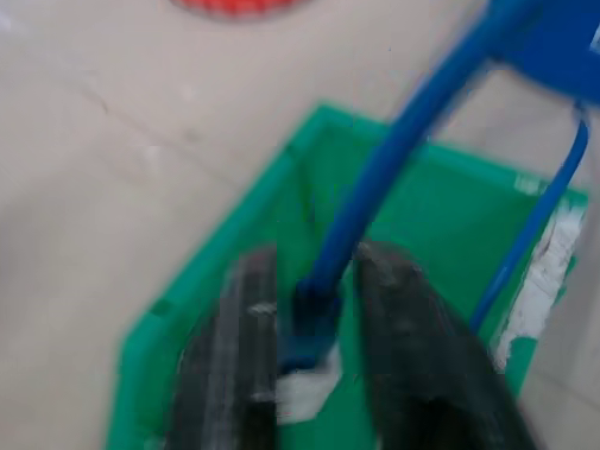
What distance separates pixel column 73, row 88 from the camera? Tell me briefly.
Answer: Its depth is about 37.3cm.
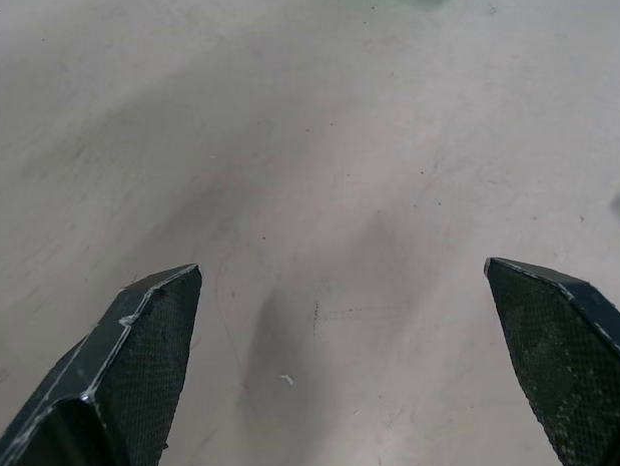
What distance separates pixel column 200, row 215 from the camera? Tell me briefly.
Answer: Its depth is about 14.4cm.
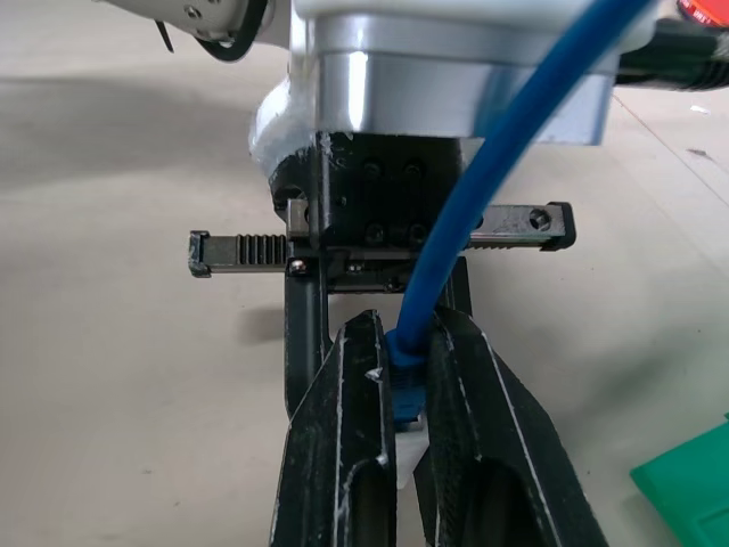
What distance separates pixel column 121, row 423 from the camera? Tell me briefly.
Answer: Its depth is about 12.7cm.
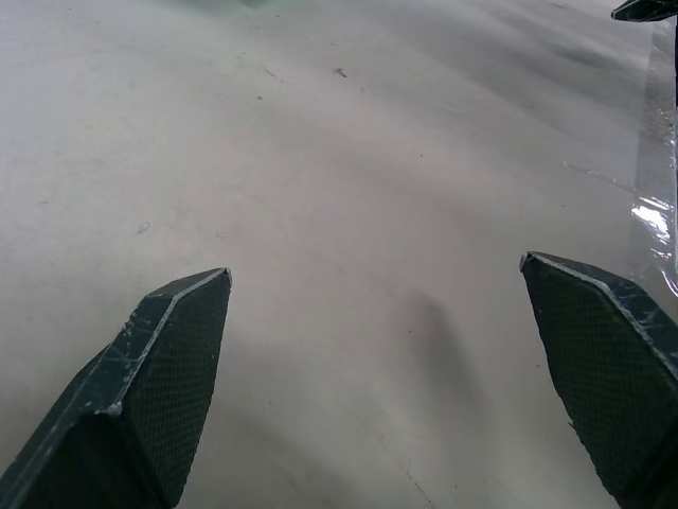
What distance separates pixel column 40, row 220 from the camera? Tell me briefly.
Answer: Its depth is about 12.2cm.
